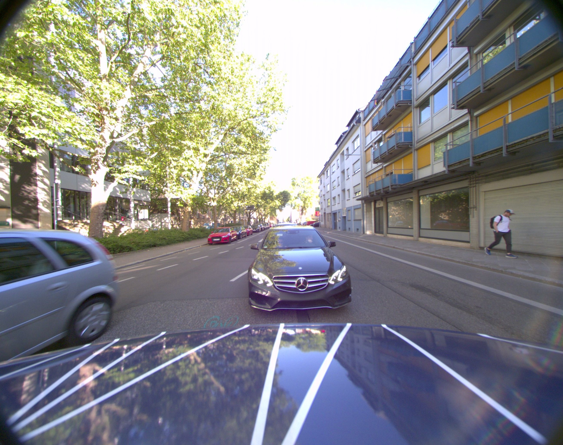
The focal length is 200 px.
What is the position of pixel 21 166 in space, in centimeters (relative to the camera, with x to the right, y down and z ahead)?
(-1670, -370, 1265)

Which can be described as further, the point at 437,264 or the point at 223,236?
the point at 223,236

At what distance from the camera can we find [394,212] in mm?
16780

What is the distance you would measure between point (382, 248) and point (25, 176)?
23495 mm

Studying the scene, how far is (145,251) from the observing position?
1234 centimetres

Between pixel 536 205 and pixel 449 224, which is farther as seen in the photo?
pixel 449 224

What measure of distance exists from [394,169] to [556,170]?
9663mm

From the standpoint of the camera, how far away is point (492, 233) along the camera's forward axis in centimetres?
742

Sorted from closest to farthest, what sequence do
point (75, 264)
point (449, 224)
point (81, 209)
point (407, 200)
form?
point (75, 264)
point (407, 200)
point (449, 224)
point (81, 209)

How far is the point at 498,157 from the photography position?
21.9 ft

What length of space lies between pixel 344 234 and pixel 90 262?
22941 millimetres

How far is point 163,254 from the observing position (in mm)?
11738

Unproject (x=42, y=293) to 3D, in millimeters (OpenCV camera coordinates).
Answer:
(-2723, 780, 2243)

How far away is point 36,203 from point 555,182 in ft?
86.4

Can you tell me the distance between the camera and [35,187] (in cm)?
1335

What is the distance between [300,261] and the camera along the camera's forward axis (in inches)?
148

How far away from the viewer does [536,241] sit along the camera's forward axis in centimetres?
690

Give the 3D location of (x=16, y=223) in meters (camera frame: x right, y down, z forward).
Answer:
(-16.62, -0.10, 12.36)

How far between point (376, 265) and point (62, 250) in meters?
8.52

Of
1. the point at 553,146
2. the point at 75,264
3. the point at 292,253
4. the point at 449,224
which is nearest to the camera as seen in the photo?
the point at 75,264

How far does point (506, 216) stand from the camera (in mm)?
7123

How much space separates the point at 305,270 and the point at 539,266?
8.51m

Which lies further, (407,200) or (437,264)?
(407,200)
